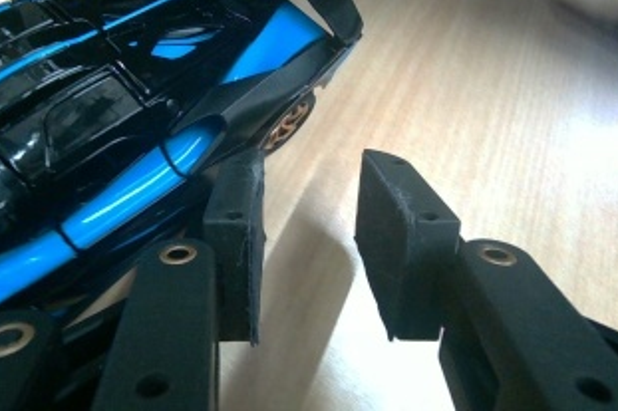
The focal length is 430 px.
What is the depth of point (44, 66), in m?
0.072
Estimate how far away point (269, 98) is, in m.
0.084
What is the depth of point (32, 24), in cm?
7.5
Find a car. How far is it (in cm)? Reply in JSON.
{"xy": [50, 116], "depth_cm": 6.9}
